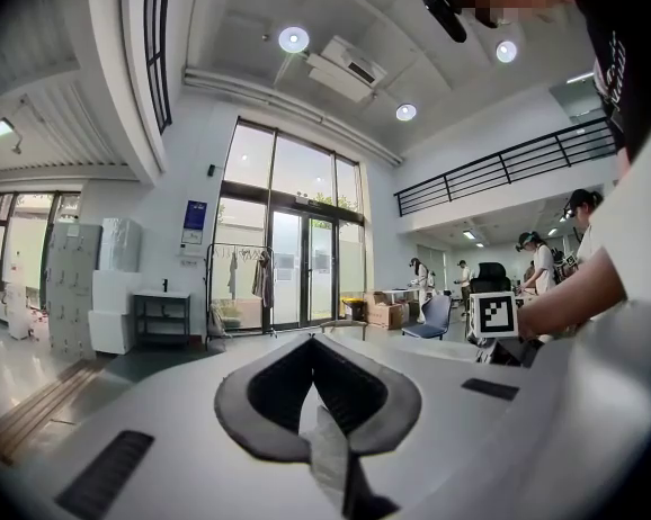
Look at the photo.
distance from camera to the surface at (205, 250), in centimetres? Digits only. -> 207.0
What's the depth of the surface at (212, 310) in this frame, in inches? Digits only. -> 78.5
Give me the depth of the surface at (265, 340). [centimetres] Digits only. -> 240.4
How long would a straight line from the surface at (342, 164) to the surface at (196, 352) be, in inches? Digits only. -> 193.5
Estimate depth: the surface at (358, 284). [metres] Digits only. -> 4.050
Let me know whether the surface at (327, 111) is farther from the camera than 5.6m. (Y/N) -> N
